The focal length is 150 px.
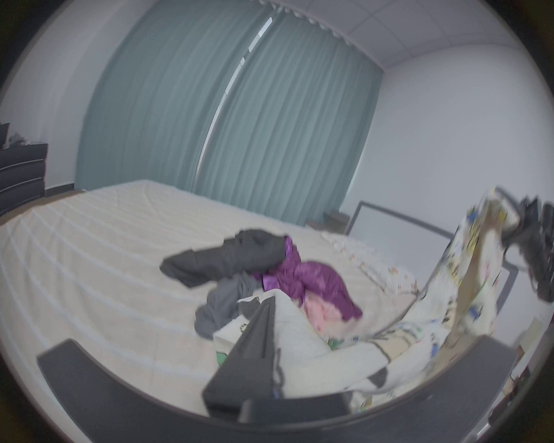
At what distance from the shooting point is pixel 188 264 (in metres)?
0.318

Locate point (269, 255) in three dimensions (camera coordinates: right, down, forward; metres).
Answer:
(-0.017, 0.090, 0.386)

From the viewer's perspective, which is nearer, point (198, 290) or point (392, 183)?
point (198, 290)

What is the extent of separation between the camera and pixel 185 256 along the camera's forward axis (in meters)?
0.329

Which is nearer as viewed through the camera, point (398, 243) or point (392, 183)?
point (398, 243)

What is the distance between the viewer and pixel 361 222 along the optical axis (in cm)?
137.3

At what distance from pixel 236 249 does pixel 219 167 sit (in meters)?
1.187

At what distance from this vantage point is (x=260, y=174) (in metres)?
1.430

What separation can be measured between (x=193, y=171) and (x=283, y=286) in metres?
1.331

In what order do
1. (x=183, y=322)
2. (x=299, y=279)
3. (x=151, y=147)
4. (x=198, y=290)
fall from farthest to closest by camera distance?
(x=151, y=147), (x=299, y=279), (x=198, y=290), (x=183, y=322)

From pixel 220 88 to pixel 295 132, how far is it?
85.3 cm

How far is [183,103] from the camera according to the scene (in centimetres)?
101.9

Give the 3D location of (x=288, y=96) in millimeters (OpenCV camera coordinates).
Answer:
(126, -1252, 1224)

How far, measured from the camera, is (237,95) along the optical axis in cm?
111.3

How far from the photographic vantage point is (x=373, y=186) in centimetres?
135.8

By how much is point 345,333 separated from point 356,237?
4.045 feet

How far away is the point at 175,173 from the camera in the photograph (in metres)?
1.214

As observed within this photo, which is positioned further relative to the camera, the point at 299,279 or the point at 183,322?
the point at 299,279

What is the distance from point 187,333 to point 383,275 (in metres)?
0.860

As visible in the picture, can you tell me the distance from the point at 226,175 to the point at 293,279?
1225 millimetres

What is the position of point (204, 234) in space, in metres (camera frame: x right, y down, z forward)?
(-0.290, 0.051, 0.569)

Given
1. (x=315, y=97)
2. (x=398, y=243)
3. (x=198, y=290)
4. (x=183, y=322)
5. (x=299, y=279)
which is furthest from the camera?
(x=315, y=97)

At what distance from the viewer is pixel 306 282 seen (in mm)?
401
